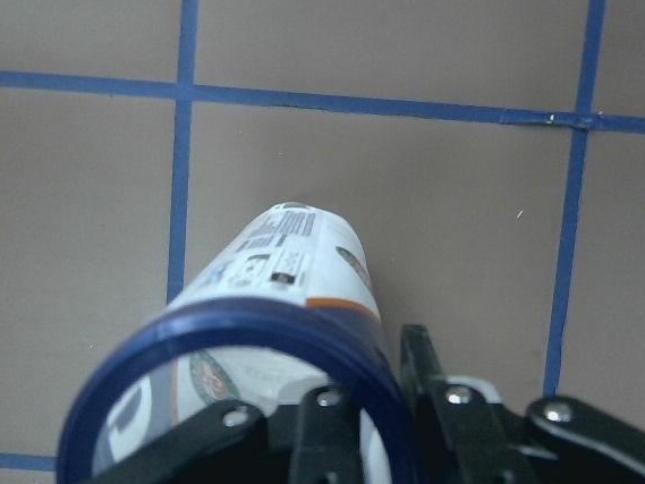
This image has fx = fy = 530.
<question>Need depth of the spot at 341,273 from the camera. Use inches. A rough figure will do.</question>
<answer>7 inches</answer>
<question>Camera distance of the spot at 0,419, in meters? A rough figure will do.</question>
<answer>0.34 meters</answer>
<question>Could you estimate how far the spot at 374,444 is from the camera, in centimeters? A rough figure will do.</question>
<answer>13 centimeters</answer>
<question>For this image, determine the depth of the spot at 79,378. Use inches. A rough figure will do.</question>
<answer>13 inches</answer>
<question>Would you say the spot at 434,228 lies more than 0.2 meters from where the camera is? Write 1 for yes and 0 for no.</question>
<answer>1</answer>
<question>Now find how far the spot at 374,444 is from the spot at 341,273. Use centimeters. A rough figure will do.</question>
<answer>7 centimeters</answer>
